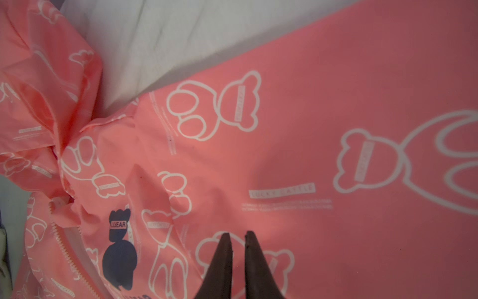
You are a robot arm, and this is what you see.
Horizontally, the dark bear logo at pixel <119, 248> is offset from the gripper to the left.
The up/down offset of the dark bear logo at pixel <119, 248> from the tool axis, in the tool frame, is 0.059 meters down.
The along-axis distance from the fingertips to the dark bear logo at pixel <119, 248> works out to 0.036 meters.
